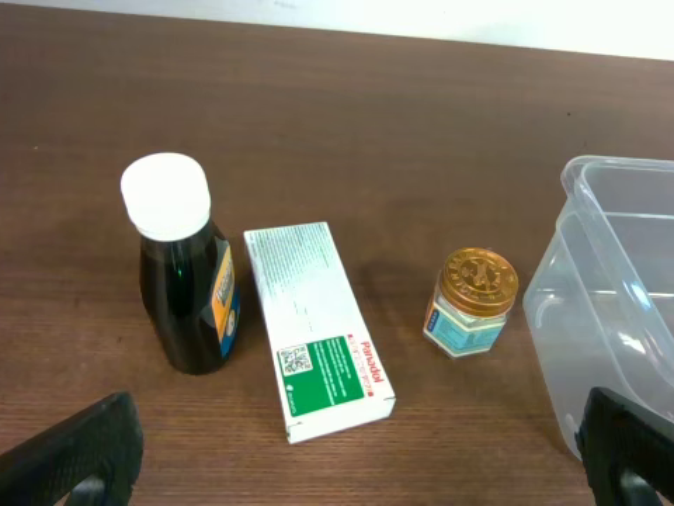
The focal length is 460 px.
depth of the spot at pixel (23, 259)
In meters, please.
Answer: 0.285 metres
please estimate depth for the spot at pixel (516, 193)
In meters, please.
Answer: 0.360 metres
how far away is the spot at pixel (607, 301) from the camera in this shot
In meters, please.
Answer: 0.185 metres
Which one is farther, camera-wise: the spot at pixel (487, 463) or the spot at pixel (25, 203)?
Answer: the spot at pixel (25, 203)
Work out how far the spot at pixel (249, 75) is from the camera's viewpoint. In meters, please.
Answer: 0.465 metres
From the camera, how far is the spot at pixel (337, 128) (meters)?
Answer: 0.406 metres
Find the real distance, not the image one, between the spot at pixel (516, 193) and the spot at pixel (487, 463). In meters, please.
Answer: 0.221 metres
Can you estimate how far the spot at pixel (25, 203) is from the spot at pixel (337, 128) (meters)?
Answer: 0.241 metres
